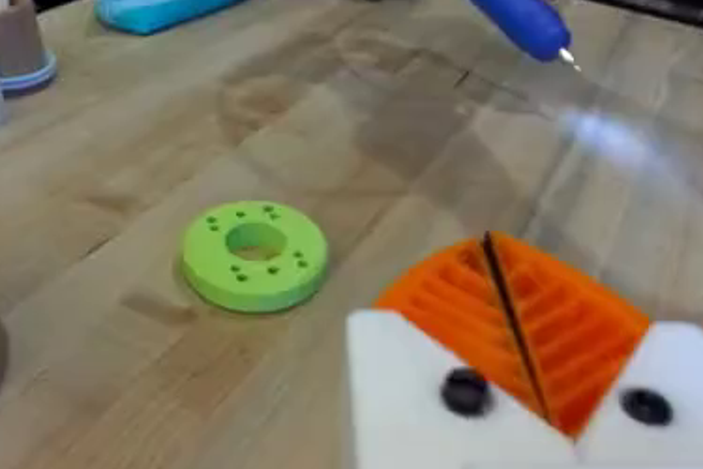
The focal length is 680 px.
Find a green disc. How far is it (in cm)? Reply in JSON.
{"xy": [254, 248], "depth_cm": 43.3}
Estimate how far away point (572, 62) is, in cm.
72.7
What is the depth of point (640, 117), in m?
0.638
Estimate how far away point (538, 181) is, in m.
0.534
